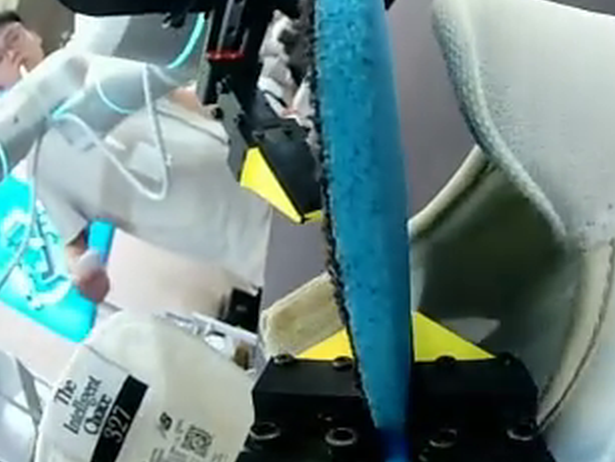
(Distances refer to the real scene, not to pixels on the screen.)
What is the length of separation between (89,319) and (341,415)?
6.413ft

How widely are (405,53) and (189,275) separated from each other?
8.753 feet

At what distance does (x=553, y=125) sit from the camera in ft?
0.20

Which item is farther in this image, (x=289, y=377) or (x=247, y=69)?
(x=247, y=69)

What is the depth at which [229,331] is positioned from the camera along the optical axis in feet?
7.22

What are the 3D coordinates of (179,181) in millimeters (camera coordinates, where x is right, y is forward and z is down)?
(-309, 975, -109)

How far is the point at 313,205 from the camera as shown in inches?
5.51

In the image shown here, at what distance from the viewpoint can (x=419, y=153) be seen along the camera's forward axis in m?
0.34

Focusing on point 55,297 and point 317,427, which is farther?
point 55,297

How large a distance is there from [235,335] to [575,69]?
7.477 feet

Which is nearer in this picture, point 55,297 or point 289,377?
point 289,377

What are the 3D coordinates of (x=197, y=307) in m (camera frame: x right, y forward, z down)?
(-0.773, 2.844, 0.537)

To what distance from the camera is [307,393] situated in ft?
0.26

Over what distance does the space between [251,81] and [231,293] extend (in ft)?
9.29

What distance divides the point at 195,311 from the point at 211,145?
2.06 m

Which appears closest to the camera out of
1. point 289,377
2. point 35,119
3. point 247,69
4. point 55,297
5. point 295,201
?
point 289,377

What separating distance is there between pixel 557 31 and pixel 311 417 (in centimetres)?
8.8

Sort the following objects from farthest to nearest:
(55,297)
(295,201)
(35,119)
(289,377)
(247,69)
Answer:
(55,297) → (35,119) → (247,69) → (295,201) → (289,377)

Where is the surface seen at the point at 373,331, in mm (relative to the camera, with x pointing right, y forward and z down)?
(10, 63, 15)

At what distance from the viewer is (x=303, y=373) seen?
0.09 metres

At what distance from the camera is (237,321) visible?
273.4 cm

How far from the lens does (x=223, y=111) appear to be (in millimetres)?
173

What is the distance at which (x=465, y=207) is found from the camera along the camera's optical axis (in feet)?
0.37
